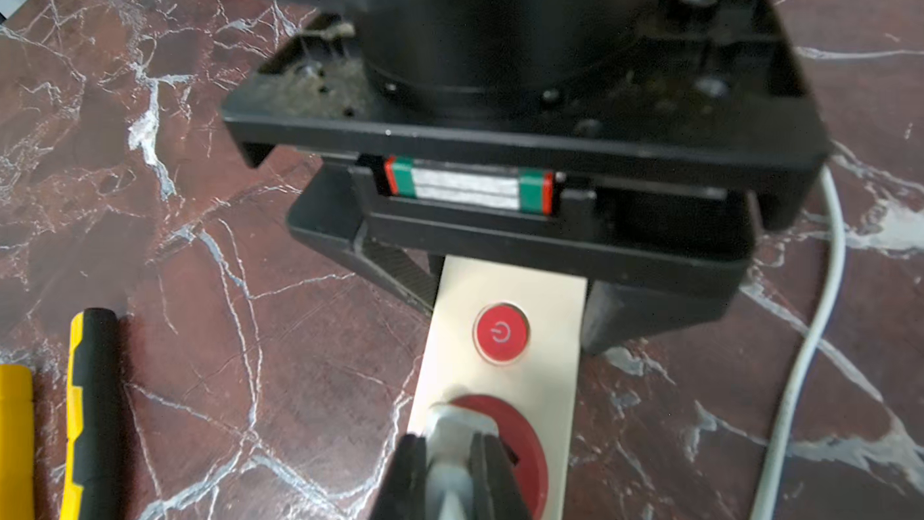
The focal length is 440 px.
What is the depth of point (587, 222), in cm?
7.1
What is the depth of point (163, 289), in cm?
21.0
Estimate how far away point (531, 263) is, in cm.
8.1
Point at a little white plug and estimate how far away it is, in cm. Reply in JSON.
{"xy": [445, 425], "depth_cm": 10.3}
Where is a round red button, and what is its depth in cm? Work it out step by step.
Pixel: (502, 334)
Opposite edges: (473, 333), (529, 333)
Apparent span = 529 − 473 = 56 px
Physical span ≈ 1.7 cm
Distance = focal length × physical span / apparent span = 440 × 1.7 / 56 = 13.4 cm
